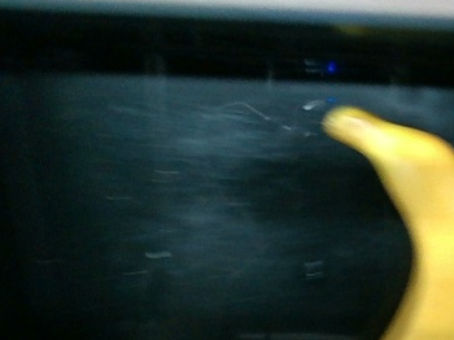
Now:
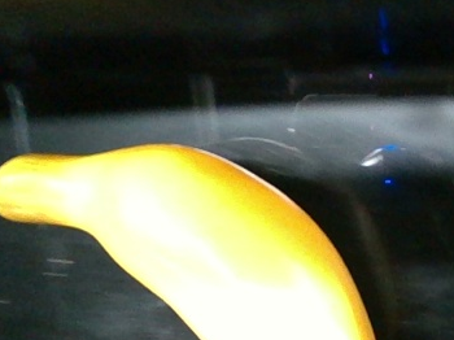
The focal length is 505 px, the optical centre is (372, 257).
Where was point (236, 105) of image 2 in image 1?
[295, 79]
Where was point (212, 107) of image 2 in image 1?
[279, 78]
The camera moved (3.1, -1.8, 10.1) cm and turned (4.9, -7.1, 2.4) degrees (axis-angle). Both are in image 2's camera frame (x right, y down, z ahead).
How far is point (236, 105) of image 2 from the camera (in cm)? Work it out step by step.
Same point in image 1: (295, 79)
Lens distortion: small
With the camera's turn undone = (295, 79) rotated by (-4.9, 7.1, -2.4) degrees = (353, 130)
Parallax in x = 353 − 236 = 117 px
Pixels from centre = 353 − 372 = -19 px
Depth = (focal length × move right − pixels from centre × move ahead) ÷ parallax = (505 × 3.1 − (-19) × 10.1) ÷ 117 = (1565.5 − (-191.9)) ÷ 117 = 1757.4 ÷ 117 = 15.0 cm
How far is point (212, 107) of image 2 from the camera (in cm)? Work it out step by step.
Same point in image 1: (279, 78)
Lens distortion: small
With the camera's turn undone = (279, 78) rotated by (-4.9, 7.1, -2.4) degrees = (338, 130)
Parallax in x = 338 − 212 = 126 px
Pixels from centre = 338 − 372 = -34 px
Depth = (focal length × move right − pixels from centre × move ahead) ÷ parallax = (505 × 3.1 − (-34) × 10.1) ÷ 126 = (1565.5 − (-343.4)) ÷ 126 = 1908.9 ÷ 126 = 15.2 cm
